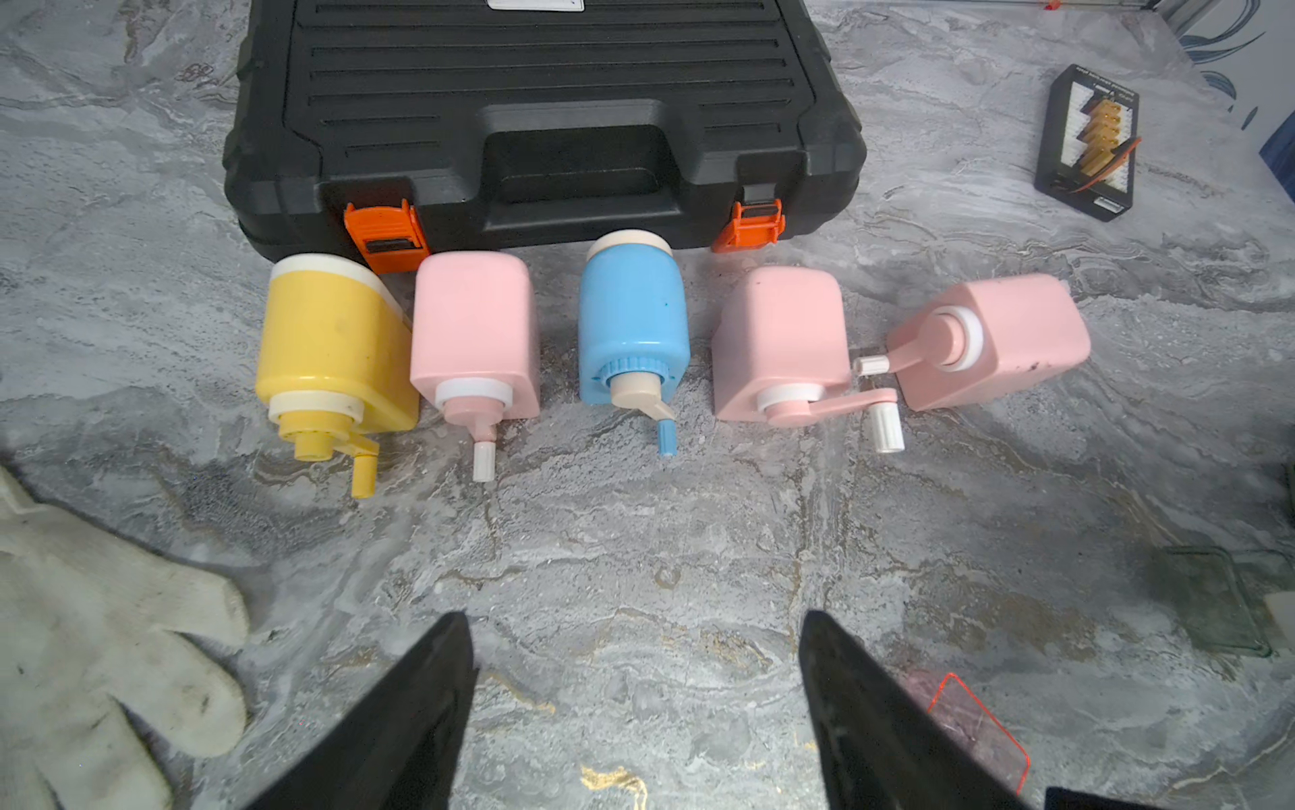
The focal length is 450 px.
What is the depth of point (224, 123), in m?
0.323
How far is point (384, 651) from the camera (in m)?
0.230
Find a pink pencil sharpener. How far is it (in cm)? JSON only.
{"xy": [1000, 333], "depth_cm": 23.9}
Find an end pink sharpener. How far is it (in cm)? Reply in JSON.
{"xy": [474, 361], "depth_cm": 20.3}
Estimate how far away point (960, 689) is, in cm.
25.4
